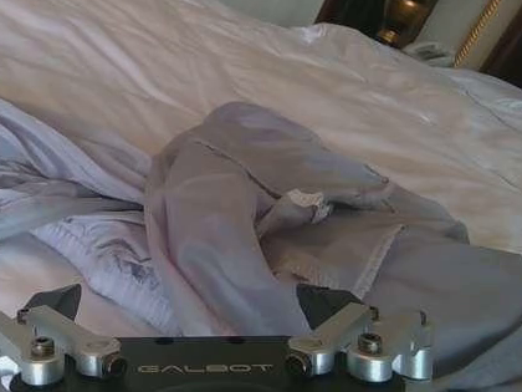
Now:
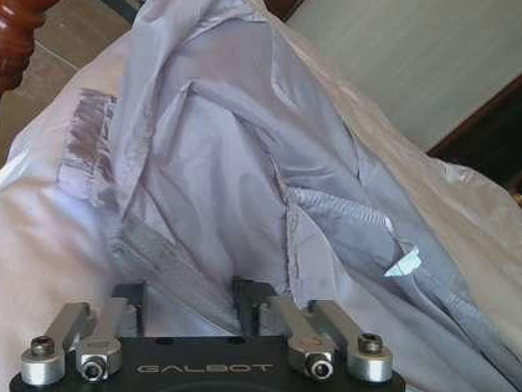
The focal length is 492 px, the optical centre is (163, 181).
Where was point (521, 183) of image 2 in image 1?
[388, 20]
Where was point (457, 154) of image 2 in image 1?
[338, 19]
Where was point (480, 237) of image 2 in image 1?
[318, 74]
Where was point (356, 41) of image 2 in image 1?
out of view
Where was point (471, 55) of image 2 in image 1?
out of view
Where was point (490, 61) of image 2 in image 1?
out of view
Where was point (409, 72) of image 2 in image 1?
out of view
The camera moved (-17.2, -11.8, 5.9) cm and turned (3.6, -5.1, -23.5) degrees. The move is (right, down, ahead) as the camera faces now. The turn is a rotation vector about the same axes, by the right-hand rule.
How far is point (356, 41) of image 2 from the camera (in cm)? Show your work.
In image 1: out of view, so can't triangulate
Depth by eye ≈ 346.8 cm
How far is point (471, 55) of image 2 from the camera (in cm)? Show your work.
In image 1: out of view, so can't triangulate
Depth by eye ≈ 340.2 cm
